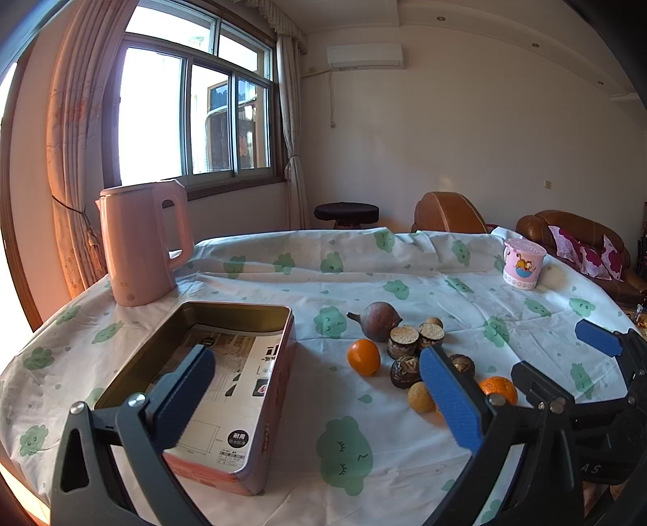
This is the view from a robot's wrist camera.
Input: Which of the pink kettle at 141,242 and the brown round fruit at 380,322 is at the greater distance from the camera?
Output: the pink kettle
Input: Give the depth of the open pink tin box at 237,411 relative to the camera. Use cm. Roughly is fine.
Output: 20 centimetres
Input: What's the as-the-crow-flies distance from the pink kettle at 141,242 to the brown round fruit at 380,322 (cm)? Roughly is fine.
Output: 40 centimetres
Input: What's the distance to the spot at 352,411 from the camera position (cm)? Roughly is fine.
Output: 20 centimetres
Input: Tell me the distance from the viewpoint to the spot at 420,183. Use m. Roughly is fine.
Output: 2.23 metres
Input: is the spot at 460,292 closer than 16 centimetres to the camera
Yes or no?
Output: no
